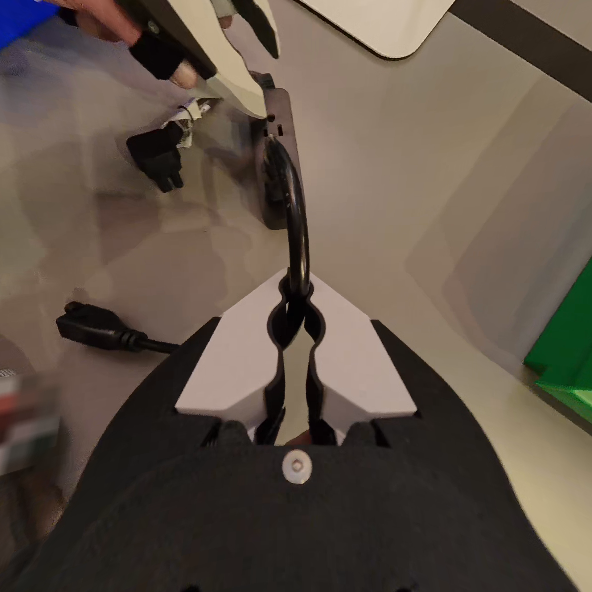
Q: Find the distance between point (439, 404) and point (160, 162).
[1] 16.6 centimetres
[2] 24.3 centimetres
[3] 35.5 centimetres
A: [2] 24.3 centimetres
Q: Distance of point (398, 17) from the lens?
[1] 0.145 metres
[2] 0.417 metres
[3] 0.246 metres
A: [3] 0.246 metres
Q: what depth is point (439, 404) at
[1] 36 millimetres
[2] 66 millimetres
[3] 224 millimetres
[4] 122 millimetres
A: [2] 66 millimetres
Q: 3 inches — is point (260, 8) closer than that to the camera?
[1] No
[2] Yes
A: [1] No
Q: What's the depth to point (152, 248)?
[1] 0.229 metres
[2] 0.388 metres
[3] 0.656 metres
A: [1] 0.229 metres
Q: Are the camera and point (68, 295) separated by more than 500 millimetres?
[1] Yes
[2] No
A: [2] No
